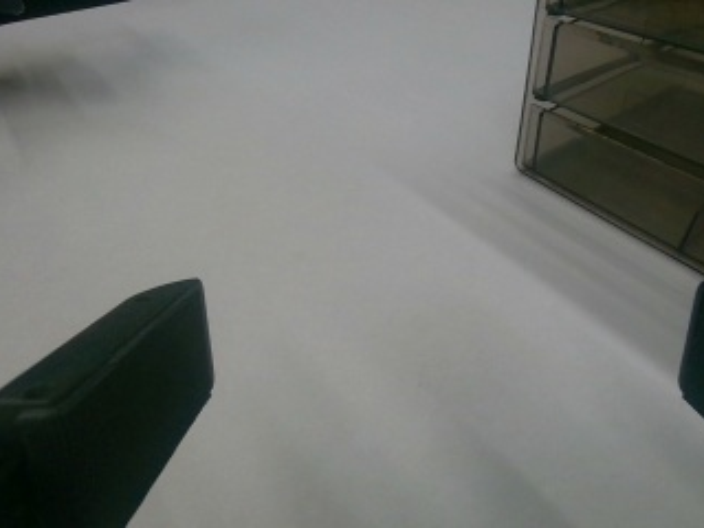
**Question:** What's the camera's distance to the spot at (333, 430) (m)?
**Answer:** About 0.138 m

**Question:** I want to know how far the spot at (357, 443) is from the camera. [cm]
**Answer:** About 13.4 cm

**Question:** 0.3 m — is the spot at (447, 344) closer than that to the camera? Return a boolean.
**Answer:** True

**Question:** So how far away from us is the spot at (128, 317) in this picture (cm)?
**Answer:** About 7.5 cm

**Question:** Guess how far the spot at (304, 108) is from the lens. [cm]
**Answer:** About 28.7 cm

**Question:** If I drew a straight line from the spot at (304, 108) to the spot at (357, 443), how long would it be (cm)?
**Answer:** About 21.1 cm

